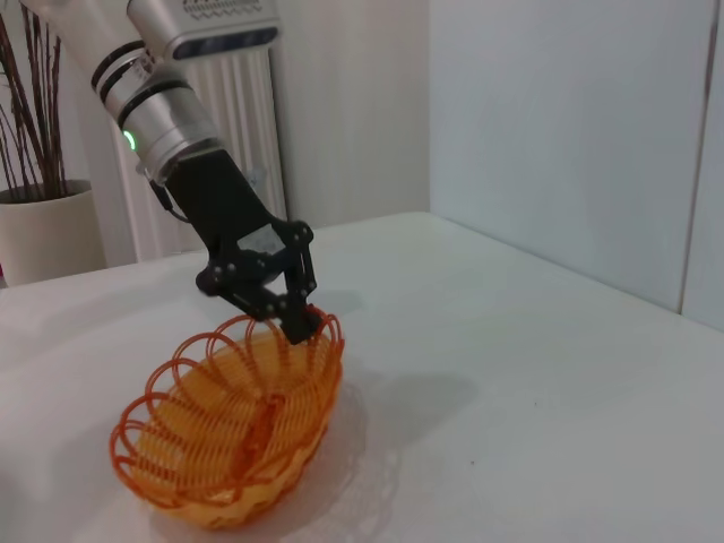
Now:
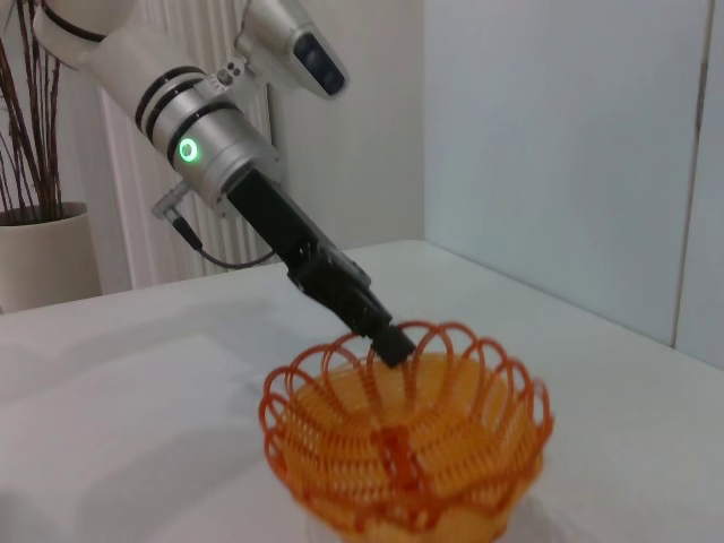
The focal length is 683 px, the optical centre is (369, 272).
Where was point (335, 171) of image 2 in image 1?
[338, 145]
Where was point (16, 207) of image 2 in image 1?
[20, 185]
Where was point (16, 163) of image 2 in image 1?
[19, 140]
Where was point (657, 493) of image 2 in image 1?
[662, 450]
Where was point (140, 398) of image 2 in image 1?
[151, 365]
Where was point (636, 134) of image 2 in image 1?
[642, 98]
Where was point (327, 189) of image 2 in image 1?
[331, 163]
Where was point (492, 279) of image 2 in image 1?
[497, 249]
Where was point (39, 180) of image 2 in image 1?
[42, 157]
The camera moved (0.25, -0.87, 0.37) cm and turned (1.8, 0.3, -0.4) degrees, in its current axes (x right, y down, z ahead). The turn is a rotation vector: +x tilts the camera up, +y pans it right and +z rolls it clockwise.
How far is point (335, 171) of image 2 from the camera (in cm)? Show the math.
Match in image 1: (338, 145)
Lens distortion: small
Corrected for the turn = (338, 145) rotated by (-1.8, -0.3, 0.4) degrees = (335, 167)
Shift in y = 167 - 171 = -4 px, too small to triangulate
Depth ~ 152.0 cm
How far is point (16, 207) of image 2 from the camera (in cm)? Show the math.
Match in image 1: (20, 185)
Lens distortion: small
Corrected for the turn = (20, 185) rotated by (-1.8, -0.3, 0.4) degrees = (17, 204)
Shift in y = 204 - 207 = -3 px, too small to triangulate
Depth ~ 209.0 cm
